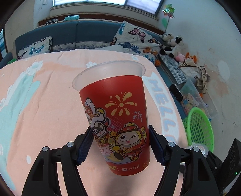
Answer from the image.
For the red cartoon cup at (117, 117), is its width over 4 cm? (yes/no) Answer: Yes.
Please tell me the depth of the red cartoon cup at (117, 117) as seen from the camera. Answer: 75 mm.
